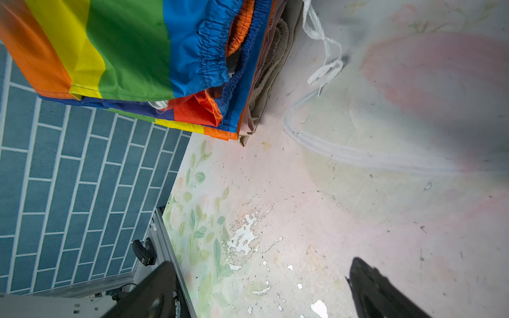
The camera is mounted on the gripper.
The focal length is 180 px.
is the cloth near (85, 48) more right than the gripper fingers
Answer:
no
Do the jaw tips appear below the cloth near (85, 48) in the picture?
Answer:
yes
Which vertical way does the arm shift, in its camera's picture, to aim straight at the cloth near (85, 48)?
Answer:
up
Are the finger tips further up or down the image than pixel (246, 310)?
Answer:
up
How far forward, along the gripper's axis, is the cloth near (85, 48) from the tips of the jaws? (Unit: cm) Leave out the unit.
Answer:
12.3
